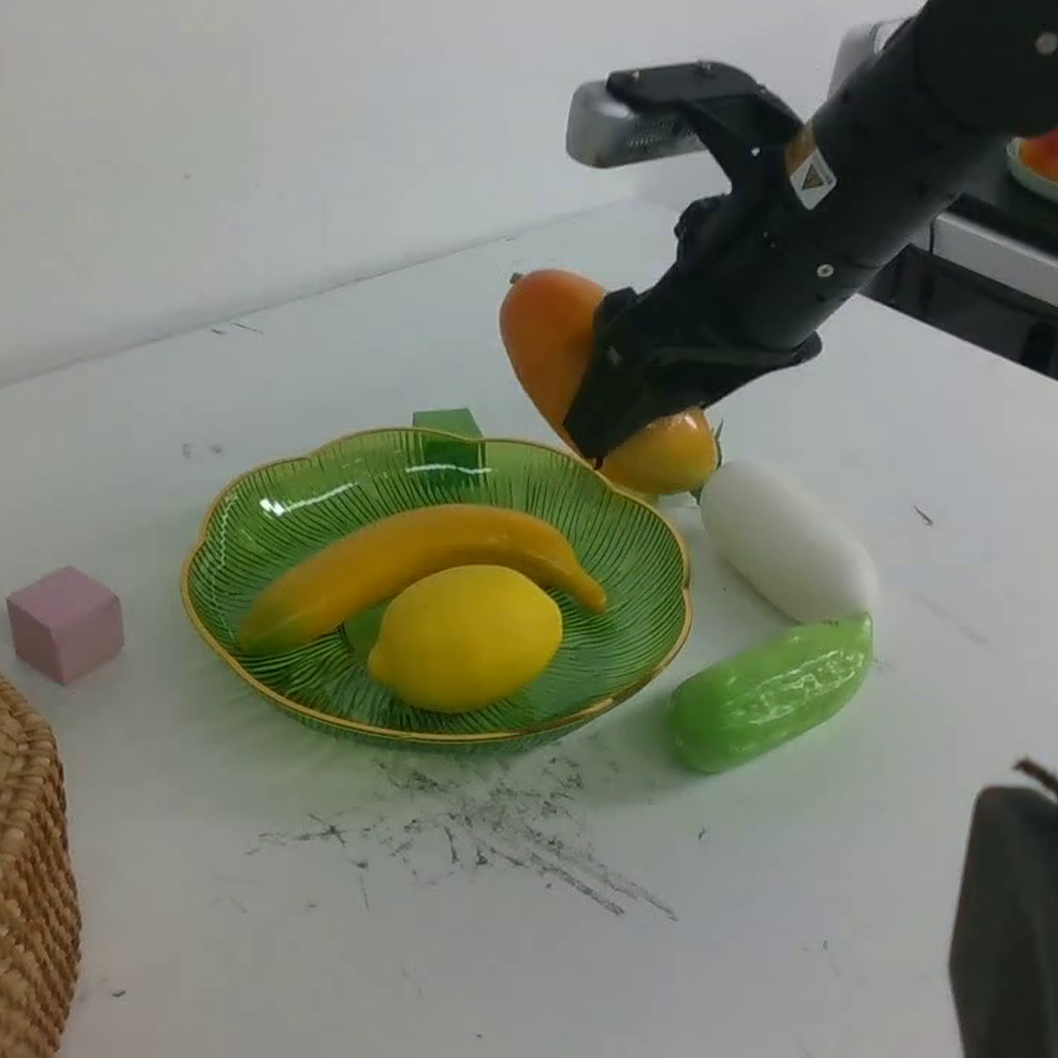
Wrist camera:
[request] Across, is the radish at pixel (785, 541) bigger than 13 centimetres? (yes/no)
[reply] no
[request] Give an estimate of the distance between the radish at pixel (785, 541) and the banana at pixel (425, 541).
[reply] 18.6 centimetres
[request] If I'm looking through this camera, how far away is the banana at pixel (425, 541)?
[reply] 66.0 centimetres
